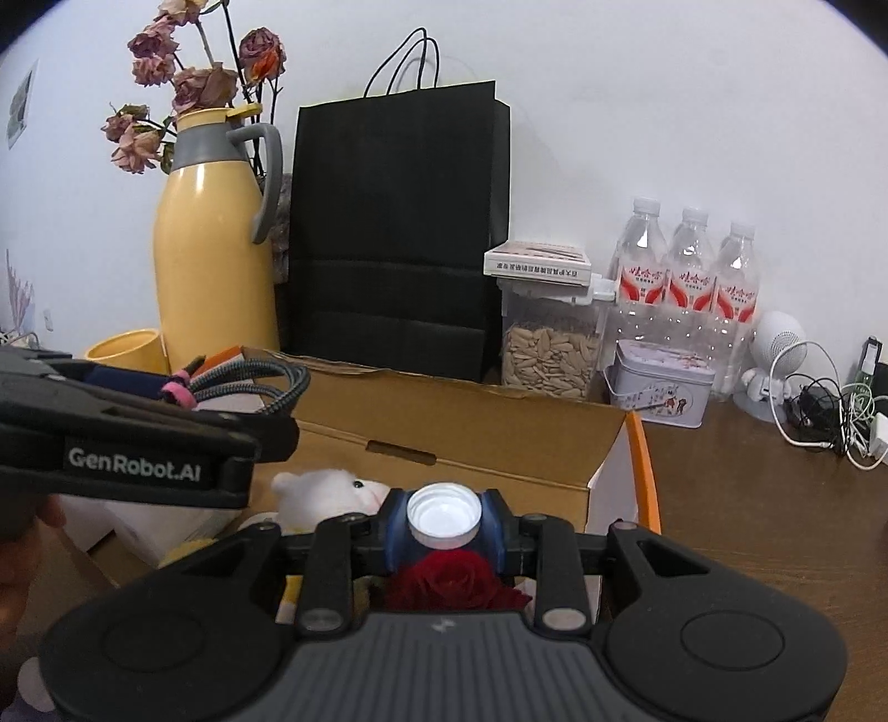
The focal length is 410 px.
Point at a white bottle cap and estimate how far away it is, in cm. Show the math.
Pixel: (442, 512)
Edges: (444, 482), (444, 549)
Size in the image = 549 - 482 = 67 px
Physical size: about 2.2 cm
Distance from the camera = focal length * physical size / size in the image = 410 * 2.2 / 67 = 13.5 cm
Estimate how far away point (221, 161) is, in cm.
32.0
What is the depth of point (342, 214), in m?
0.430
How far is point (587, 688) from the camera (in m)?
0.041
